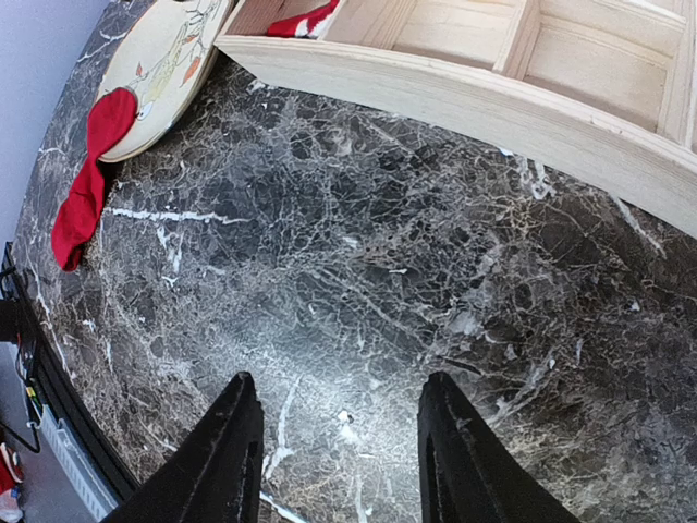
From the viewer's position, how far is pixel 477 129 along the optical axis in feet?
0.493

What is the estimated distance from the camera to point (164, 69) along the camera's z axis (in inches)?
10.97

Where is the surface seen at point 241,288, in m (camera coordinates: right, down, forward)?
(-0.057, 0.015, 0.217)

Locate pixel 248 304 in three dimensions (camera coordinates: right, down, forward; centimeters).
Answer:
(-5.2, 2.4, 21.2)

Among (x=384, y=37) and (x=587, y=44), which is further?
(x=384, y=37)

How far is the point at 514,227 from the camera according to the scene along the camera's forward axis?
5.99 inches

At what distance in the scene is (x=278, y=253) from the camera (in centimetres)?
20.7

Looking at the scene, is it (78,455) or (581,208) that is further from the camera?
(78,455)

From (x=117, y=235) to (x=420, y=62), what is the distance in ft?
0.943

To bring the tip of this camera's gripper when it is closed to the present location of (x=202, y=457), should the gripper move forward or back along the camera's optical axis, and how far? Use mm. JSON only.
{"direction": "back", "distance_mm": 31}

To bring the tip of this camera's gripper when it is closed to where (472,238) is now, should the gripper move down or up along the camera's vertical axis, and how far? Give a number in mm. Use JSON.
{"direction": "up", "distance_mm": 41}

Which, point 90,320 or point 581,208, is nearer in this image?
point 581,208

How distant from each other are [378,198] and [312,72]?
0.074 meters

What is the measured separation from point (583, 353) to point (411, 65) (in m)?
0.136

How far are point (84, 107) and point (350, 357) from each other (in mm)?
474

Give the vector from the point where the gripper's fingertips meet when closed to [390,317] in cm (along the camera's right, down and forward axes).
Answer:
(2.4, -0.4, 9.3)

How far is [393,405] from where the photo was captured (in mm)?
167

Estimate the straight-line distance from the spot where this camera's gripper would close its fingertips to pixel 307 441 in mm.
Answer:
124

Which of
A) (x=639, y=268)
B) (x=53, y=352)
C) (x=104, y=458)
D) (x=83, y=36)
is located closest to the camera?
(x=639, y=268)

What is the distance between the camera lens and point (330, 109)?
204mm

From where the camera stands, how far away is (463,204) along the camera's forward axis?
0.164 metres

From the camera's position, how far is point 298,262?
200 millimetres

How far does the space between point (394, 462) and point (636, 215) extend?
0.160 meters

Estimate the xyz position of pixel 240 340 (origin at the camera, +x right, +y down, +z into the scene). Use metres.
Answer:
(-0.058, 0.046, 0.212)

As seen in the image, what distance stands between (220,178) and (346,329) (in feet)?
0.437

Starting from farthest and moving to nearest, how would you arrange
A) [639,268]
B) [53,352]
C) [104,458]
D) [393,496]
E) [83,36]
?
1. [83,36]
2. [53,352]
3. [104,458]
4. [393,496]
5. [639,268]

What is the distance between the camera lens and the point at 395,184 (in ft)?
0.592
